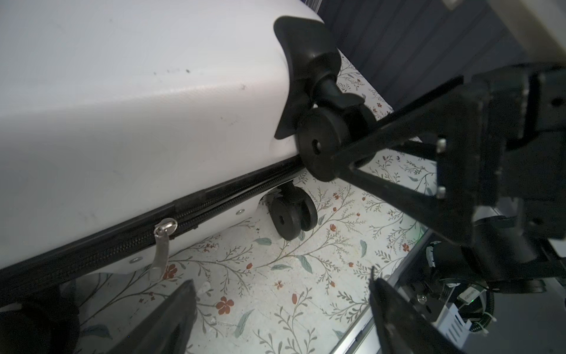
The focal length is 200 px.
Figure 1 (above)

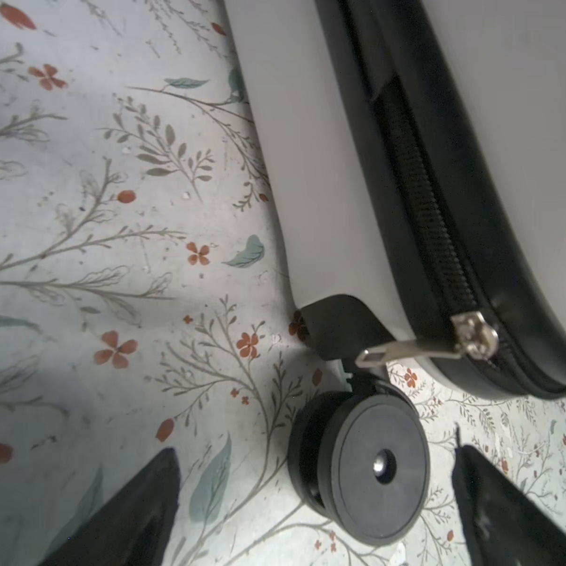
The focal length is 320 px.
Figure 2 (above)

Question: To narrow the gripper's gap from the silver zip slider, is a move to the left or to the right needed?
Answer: right

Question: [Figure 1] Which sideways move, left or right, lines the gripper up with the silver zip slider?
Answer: left

